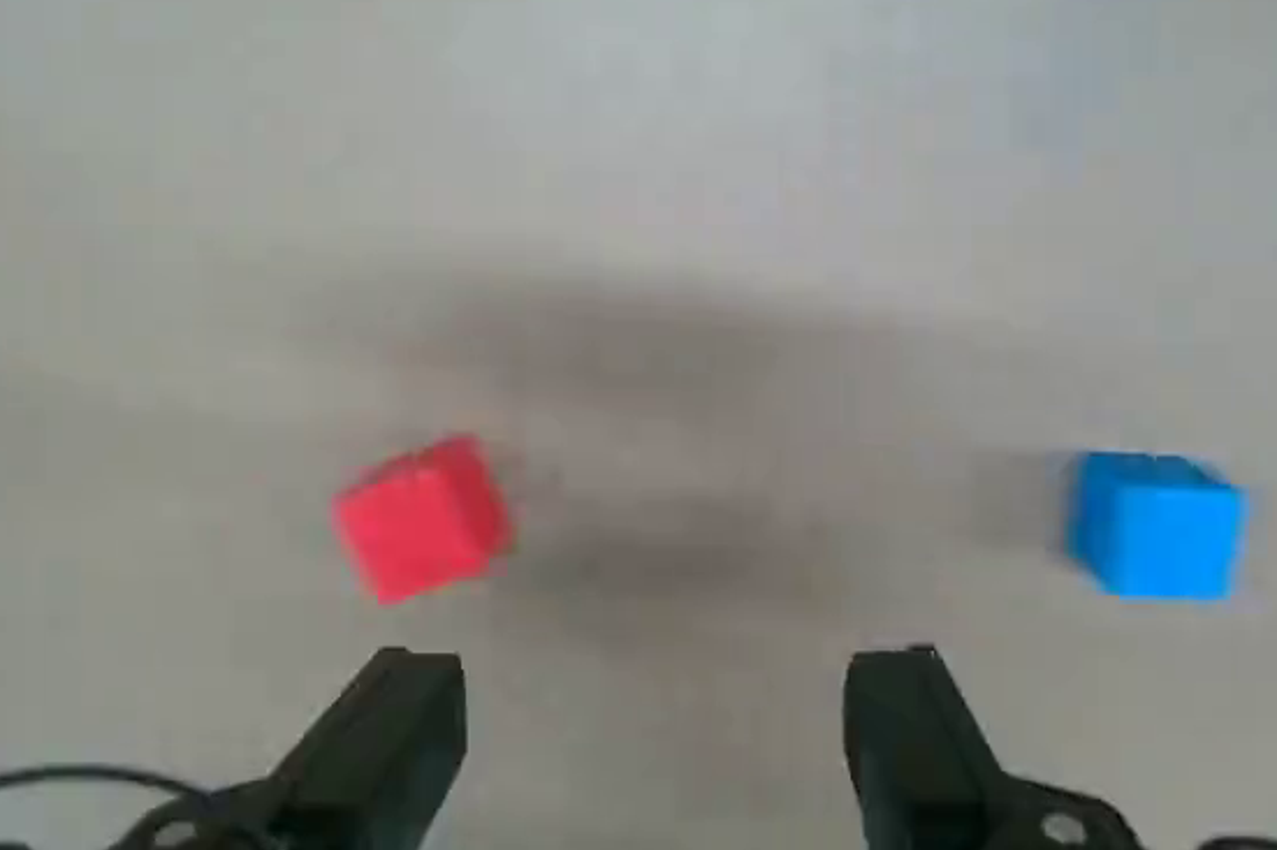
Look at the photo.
### Tell me the width of the blue block at (1153, 526) in the real world. (Unit: inches) A rough figure will do.
2 inches

### What's the camera's distance to the red block at (425, 517) in inches? A rough figure will do.
10 inches

### Range to the blue block at (1153, 526) in inches? A rough figure will do.
10 inches

